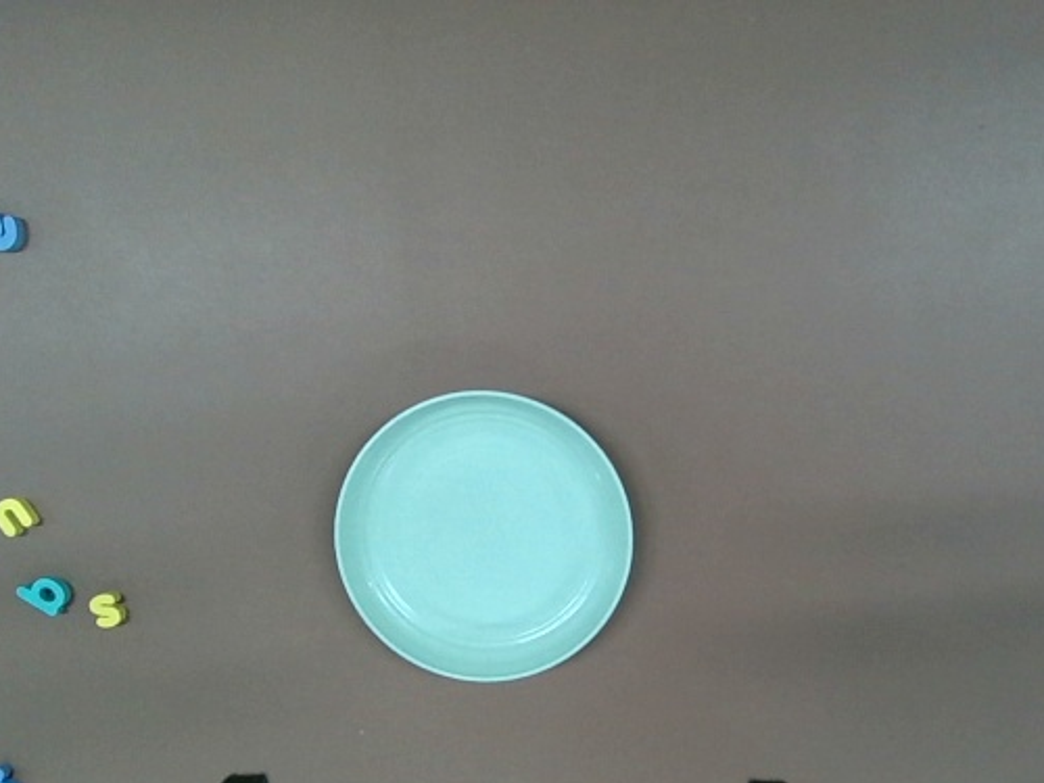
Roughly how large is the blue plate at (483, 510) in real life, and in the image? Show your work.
Real size: about 19.9 cm
Edges: (378, 431), (588, 640)
Size in pixels = sqrt((588 - 378)^2 + (640 - 431)^2) = 296 px
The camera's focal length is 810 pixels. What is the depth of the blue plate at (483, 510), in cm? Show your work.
Depth = focal length * real size / size in pixels = 810 * 19.9 / 296 = 54.5 cm
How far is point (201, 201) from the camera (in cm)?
52.5
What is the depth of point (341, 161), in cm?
51.9
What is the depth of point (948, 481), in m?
0.55
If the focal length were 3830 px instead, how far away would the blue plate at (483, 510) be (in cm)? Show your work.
Depth = focal length * real size / size in pixels = 3830 * 19.9 / 296 = 257.5 cm
